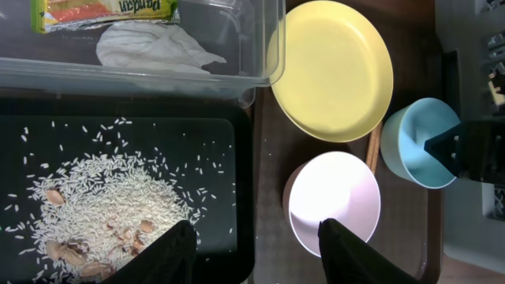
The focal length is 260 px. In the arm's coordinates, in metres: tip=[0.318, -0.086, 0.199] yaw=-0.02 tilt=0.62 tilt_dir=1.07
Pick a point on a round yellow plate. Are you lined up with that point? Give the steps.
Round yellow plate: pixel (332, 87)
Going straight down, the gripper lands at: (196, 186)
Gap right in the picture: about 0.176 m
Gap up in the picture: about 0.130 m
Picture right, in the arm's axes = (cos(yaw), sin(yaw)) = (cos(-0.02), sin(-0.02)) = (1.000, -0.020)
Picture up, in the arm's axes = (-sin(yaw), cos(yaw)) = (0.020, 1.000)
Move = gap right * picture right + gap up * picture up = 0.176 * (1.000, -0.020) + 0.130 * (0.020, 1.000) = (0.179, 0.126) m
Goal = tip + move = (0.318, -0.086) + (0.179, 0.126) = (0.497, 0.040) m
Length of the move = sqrt(0.179^2 + 0.126^2) = 0.219 m
Lined up (within 0.02 m)? 0.219 >= 0.02, so no
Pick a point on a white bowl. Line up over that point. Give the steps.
White bowl: pixel (332, 188)
Going straight down, the gripper lands at: (196, 186)
Gap right in the picture: about 0.174 m
Gap up in the picture: about -0.005 m
Picture right, in the arm's axes = (cos(yaw), sin(yaw)) = (cos(-0.02), sin(-0.02)) = (1.000, -0.020)
Picture up, in the arm's axes = (-sin(yaw), cos(yaw)) = (0.020, 1.000)
Move = gap right * picture right + gap up * picture up = 0.174 * (1.000, -0.020) + (-0.005) * (0.020, 1.000) = (0.174, -0.008) m
Goal = tip + move = (0.318, -0.086) + (0.174, -0.008) = (0.492, -0.094) m
Length of the move = sqrt(0.174^2 + (-0.008)^2) = 0.174 m
Lined up before moving (within 0.02 m)? 0.174 >= 0.02, so no
